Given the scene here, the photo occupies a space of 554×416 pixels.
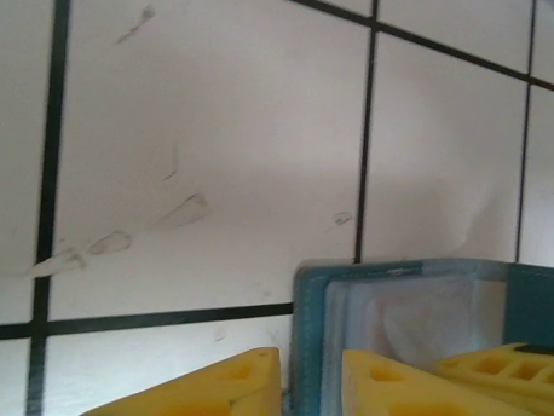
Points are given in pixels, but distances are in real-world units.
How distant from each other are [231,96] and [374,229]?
71 mm

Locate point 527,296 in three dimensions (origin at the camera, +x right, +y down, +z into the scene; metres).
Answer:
(0.103, 0.037, 0.191)

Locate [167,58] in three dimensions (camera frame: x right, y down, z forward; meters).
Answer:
(-0.030, -0.041, 0.131)

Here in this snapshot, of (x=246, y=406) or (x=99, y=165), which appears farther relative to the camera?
(x=99, y=165)

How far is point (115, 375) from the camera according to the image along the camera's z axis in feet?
0.42

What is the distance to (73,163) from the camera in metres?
0.12

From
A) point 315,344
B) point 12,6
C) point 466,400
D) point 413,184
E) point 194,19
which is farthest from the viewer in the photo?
point 413,184

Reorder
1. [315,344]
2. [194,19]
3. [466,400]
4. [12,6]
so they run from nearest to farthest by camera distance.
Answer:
[466,400], [12,6], [194,19], [315,344]

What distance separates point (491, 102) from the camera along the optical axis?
0.20 metres

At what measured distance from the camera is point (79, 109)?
12.1 centimetres

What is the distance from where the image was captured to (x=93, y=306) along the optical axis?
4.95 inches

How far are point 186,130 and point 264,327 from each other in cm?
6.5

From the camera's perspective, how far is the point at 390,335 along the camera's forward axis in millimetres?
169

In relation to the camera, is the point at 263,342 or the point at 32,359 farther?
the point at 263,342

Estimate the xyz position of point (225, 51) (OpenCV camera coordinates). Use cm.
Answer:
(-1.5, -4.6, 14.0)

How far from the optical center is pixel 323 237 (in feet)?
0.53

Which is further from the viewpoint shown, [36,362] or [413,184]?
[413,184]

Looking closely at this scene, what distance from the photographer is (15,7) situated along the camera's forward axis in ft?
0.37

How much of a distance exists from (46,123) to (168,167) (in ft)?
0.10

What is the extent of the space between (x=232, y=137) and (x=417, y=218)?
84 millimetres

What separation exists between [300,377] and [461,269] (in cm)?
8.4

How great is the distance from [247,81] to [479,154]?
0.12 metres

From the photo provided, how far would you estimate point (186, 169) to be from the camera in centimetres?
13.6
